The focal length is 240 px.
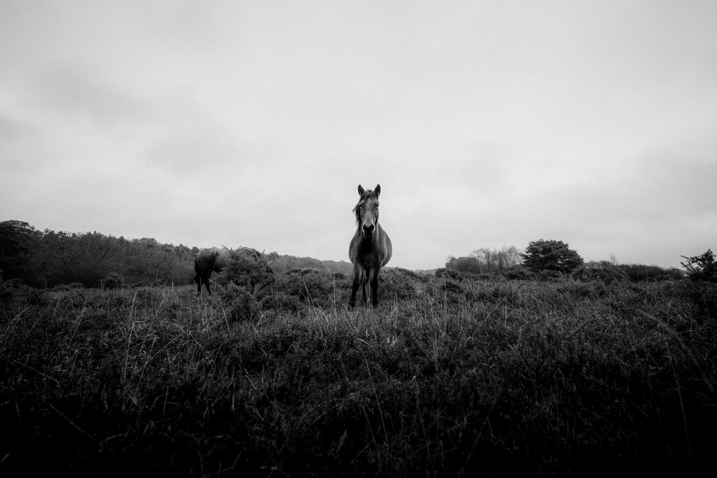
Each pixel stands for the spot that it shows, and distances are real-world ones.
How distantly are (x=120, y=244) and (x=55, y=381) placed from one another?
1019 inches

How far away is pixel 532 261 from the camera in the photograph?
22781 mm

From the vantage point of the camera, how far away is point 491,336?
3240 millimetres

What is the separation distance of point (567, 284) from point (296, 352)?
1028 centimetres

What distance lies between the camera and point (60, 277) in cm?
1592

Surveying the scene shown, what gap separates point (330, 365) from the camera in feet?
8.75

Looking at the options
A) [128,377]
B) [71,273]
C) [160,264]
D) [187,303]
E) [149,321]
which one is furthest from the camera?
[160,264]

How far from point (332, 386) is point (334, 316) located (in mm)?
2076

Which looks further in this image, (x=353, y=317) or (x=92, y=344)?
(x=353, y=317)

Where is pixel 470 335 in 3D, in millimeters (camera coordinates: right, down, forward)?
(1579, 1355, 3420)

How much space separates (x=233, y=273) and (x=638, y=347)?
377 inches

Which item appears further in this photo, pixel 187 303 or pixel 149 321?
pixel 187 303

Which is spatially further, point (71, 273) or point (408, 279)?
point (71, 273)

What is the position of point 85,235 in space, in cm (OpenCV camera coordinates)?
(-2171, -25, 1933)

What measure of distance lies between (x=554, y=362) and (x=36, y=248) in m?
27.1

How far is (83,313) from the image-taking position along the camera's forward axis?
397 cm

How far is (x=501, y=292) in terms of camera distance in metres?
6.64

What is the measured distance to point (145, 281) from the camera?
1900 cm

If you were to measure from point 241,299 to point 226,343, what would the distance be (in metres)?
2.23

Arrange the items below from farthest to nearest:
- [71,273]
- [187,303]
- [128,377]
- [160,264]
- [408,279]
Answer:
1. [160,264]
2. [71,273]
3. [408,279]
4. [187,303]
5. [128,377]

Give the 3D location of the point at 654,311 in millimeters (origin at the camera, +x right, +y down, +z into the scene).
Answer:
(4823, 1185, 3969)

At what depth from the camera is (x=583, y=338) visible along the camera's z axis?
2.70m

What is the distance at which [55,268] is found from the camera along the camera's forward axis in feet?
52.2
